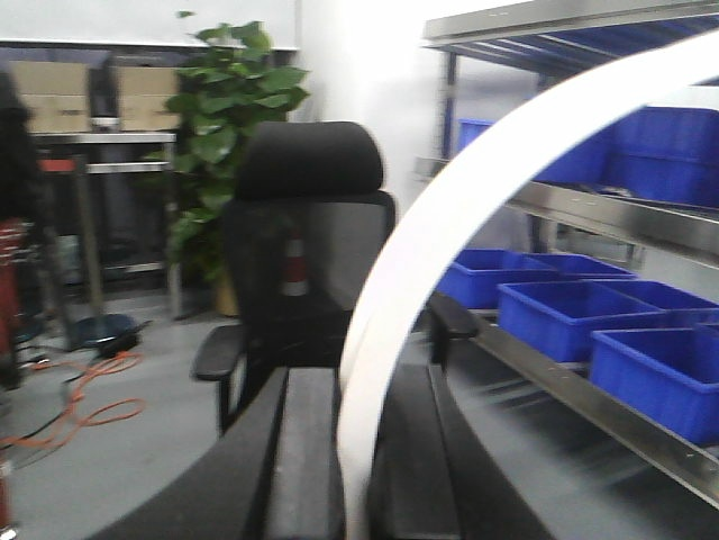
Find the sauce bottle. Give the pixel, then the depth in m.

I can't answer that: there isn't a sauce bottle in the photo.

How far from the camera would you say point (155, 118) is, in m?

Roughly 2.6 metres from the viewpoint.

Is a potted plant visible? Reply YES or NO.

YES.

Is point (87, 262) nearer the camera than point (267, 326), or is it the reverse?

Point (267, 326) is the nearer one.

